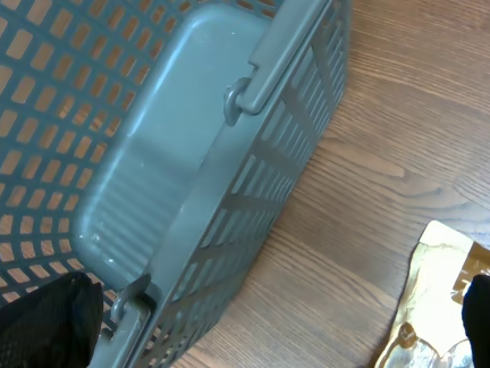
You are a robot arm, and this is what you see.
lateral correction for the gray plastic basket seen at (126, 90)	left
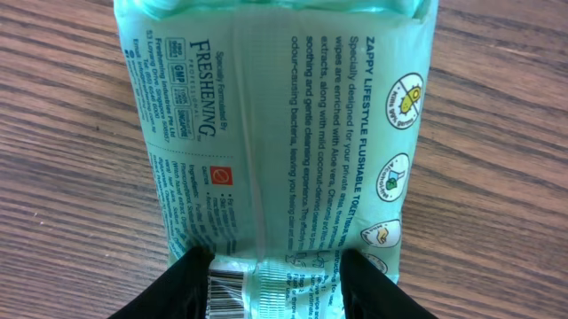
lateral correction for the barcode seen at (222, 287)	left
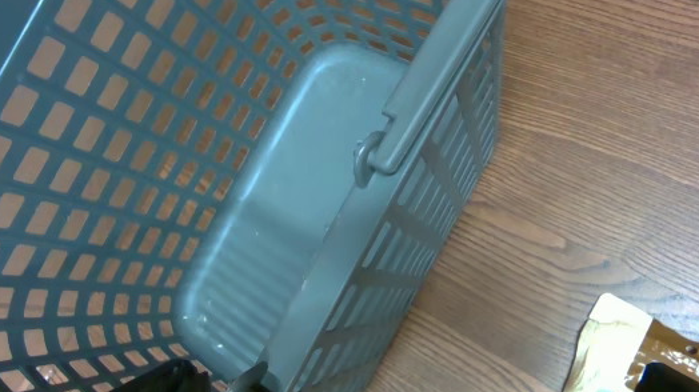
lateral correction for the gray plastic basket seen at (240, 136)	left
